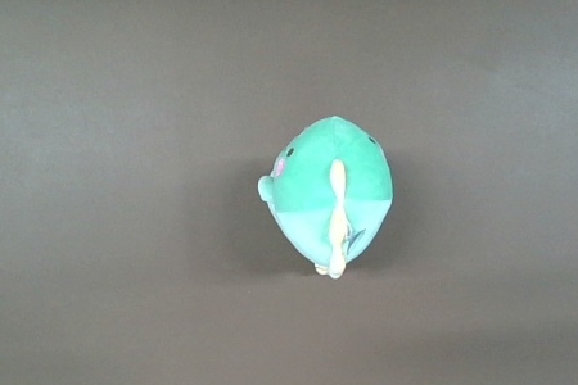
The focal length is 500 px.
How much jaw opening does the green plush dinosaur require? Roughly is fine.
About 4 in
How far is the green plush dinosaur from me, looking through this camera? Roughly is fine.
About 16 in
